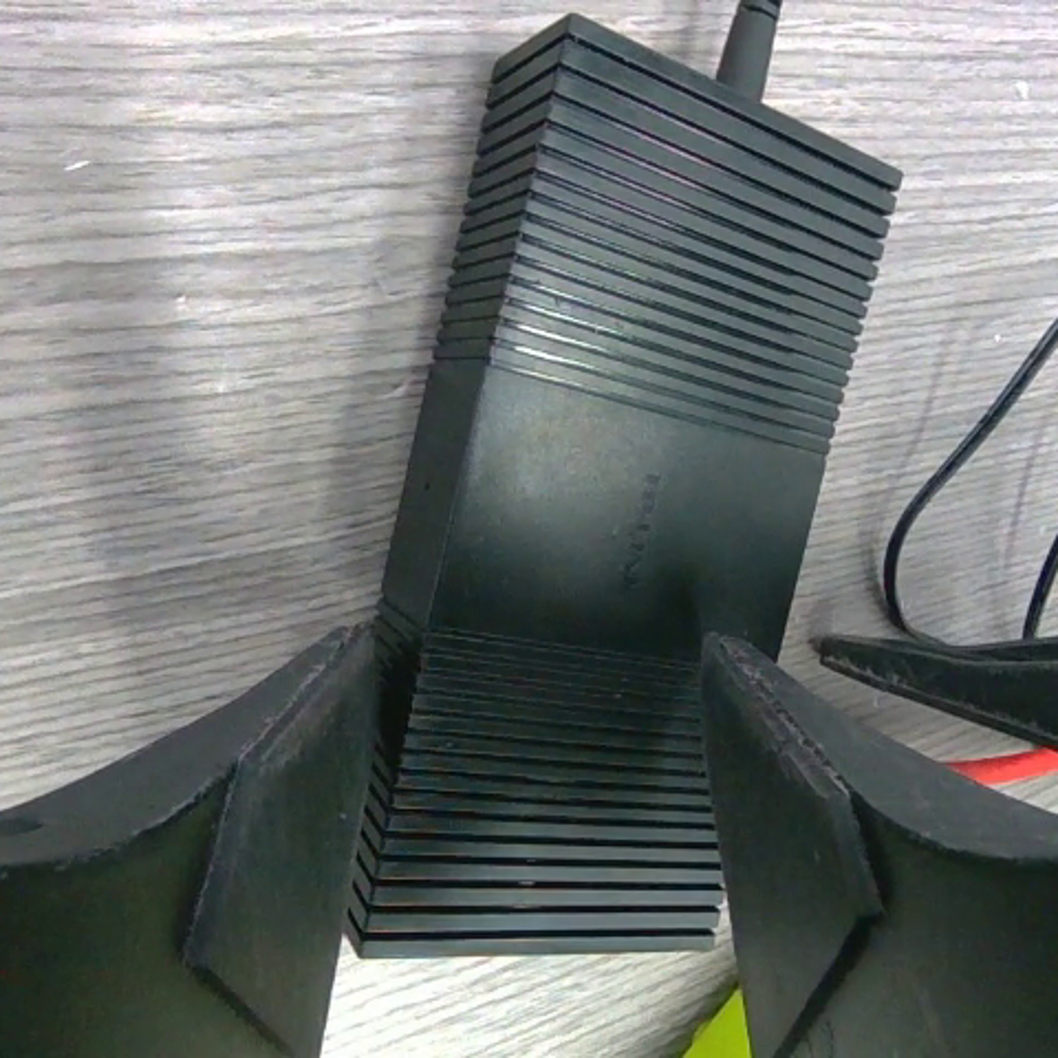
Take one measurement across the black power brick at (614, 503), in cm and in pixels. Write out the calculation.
Real size: about 13.9 cm
Endpoints: (518, 952), (706, 79)
Size in pixels = sqrt((706 - 518)^2 + (952 - 79)^2) = 893 px
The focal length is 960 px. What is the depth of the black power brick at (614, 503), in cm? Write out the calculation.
Distance = focal length * real size / size in pixels = 960 * 13.9 / 893 = 14.9 cm
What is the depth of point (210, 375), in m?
0.143
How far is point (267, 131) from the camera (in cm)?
14.1
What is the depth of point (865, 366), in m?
0.196
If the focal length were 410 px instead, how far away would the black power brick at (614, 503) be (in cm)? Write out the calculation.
Distance = focal length * real size / size in pixels = 410 * 13.9 / 893 = 6.4 cm
